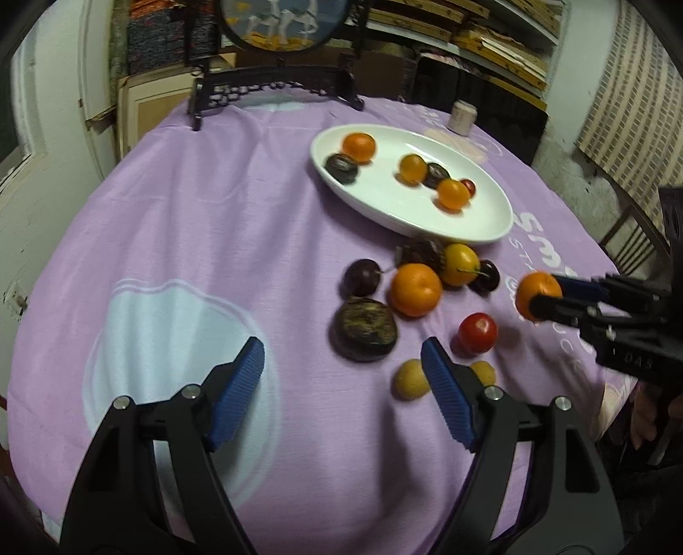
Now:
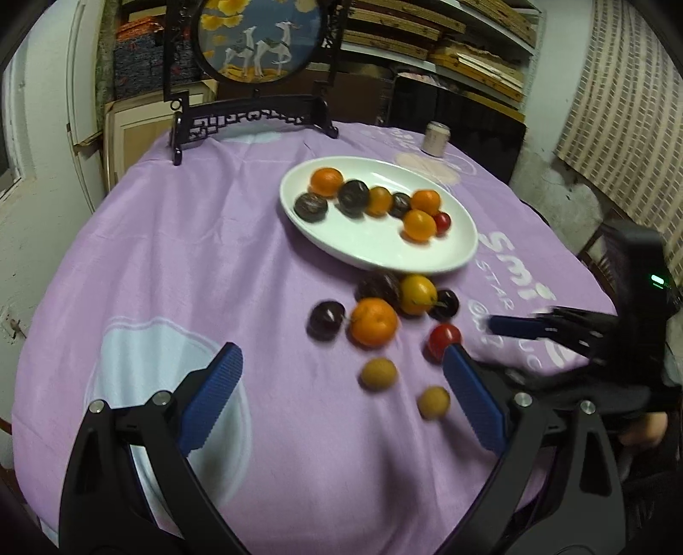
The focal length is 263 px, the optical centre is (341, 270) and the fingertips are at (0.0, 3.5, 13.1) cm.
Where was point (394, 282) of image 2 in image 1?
[439, 248]
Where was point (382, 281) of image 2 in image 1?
[427, 246]
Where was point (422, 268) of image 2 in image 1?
[462, 236]
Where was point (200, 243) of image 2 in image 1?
[223, 203]
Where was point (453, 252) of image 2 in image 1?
[490, 225]
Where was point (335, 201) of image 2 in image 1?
[367, 167]
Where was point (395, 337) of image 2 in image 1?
[437, 307]
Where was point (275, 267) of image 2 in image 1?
[307, 226]
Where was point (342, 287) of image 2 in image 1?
[379, 252]
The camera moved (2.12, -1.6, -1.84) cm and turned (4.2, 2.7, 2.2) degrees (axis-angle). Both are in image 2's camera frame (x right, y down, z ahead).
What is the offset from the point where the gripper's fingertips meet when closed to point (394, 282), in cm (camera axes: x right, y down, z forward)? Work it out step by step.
In image 1: (439, 248)
Lens distortion: too large to triangulate
Depth by eye ≈ 21.7 cm
Right of the camera = (x - centre x) × depth / focal length = (394 - 341) × 21.7 / 263 = 4.4 cm
Down from the camera = (y - centre y) × depth / focal length = (282 - 270) × 21.7 / 263 = 1.0 cm
From the fingertips = (right, down, depth) - fingertips = (4.4, 1.0, 21.7) - (0.0, 3.5, 13.1) = (4.4, -2.5, 8.6) cm
Between the fingers? no
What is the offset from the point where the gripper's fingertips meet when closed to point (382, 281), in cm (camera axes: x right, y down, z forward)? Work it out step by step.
In image 1: (427, 246)
Lens distortion: small
Corrected for the turn = (427, 246) rotated by (-4.2, -2.7, -2.2) degrees = (413, 263)
Disparity in x = 413 - 382 = 31 px
Pixels from centre = 413 - 341 = 72 px
Depth = (focal length × move right - pixels from centre × move ahead) / disparity = (263 × 2.12 - 72 × (-1.84)) / 31 = (557.56 - (-132.48)) / 31 = 690.04 / 31 = 22.3 cm
Right of the camera = (x - centre x) × depth / focal length = (382 - 341) × 22.3 / 263 = 3.5 cm
Down from the camera = (y - centre y) × depth / focal length = (281 - 270) × 22.3 / 263 = 0.9 cm
From the fingertips = (right, down, depth) - fingertips = (3.5, 0.9, 22.3) - (0.0, 3.5, 13.1) = (3.5, -2.6, 9.2) cm
Between the fingers? no
